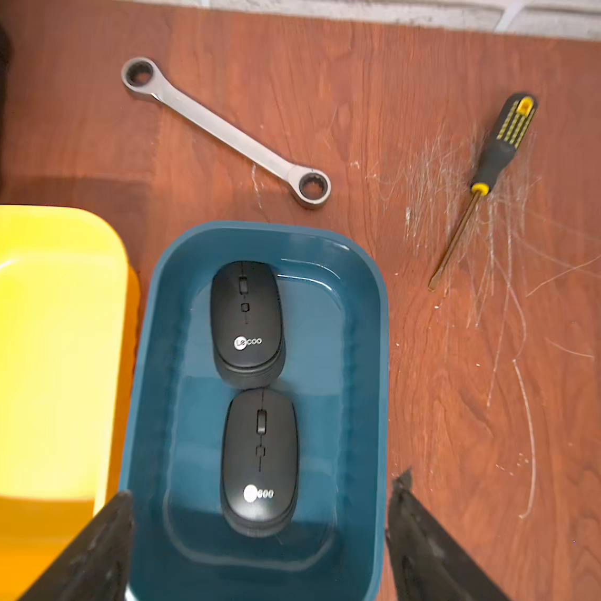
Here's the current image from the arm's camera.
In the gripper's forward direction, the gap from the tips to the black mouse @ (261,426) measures 13.7cm.
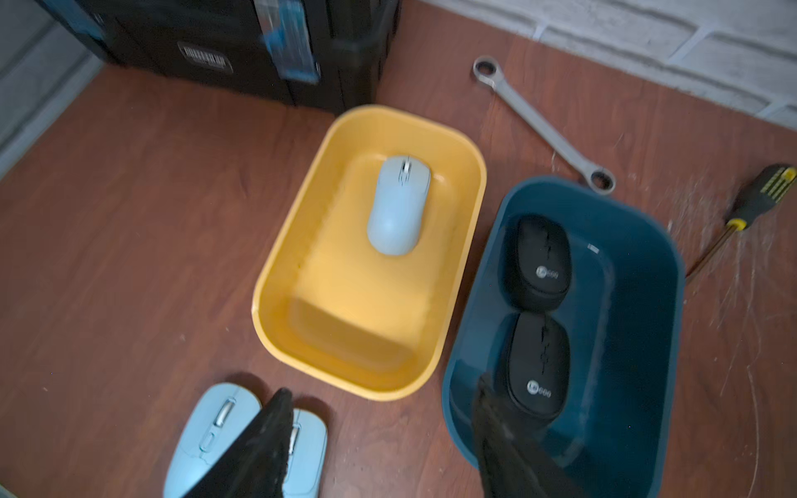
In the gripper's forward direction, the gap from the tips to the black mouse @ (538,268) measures 17.7cm.
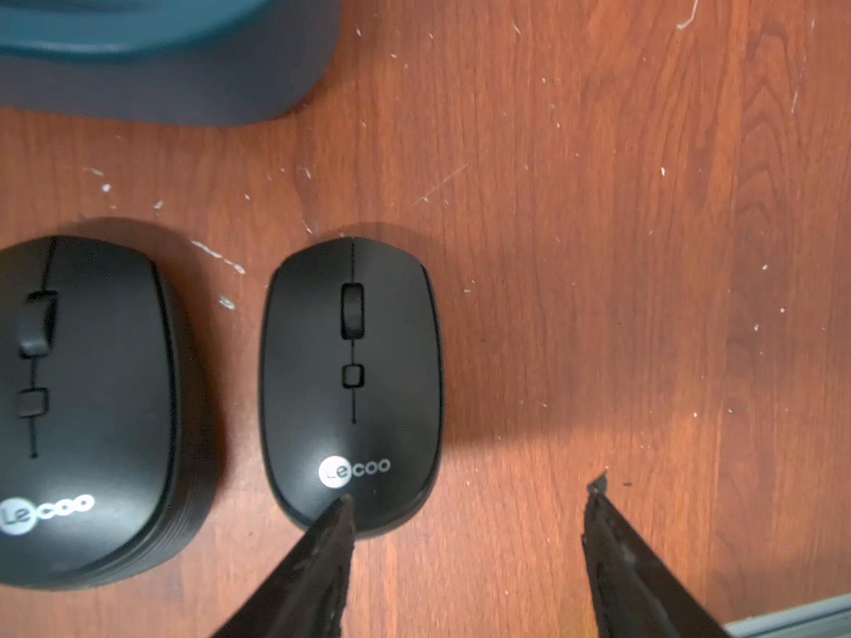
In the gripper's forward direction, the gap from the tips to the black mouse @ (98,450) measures 0.6cm.
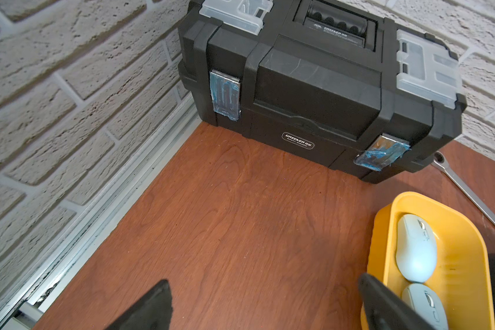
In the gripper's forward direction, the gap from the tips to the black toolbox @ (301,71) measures 22.0cm.
